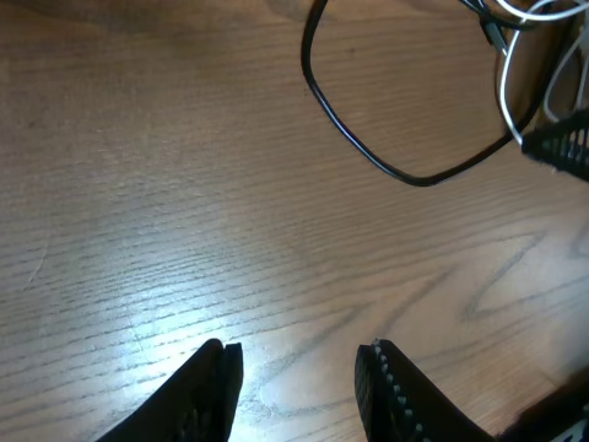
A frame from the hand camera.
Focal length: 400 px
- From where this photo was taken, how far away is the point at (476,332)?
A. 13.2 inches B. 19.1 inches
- A
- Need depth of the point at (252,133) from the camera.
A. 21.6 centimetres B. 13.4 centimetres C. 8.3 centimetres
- A
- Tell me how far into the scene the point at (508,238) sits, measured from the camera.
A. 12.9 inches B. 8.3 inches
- A
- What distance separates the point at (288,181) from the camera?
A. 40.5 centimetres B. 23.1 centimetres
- B
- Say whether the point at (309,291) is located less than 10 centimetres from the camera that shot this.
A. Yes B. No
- B
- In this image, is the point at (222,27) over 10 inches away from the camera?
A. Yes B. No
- B
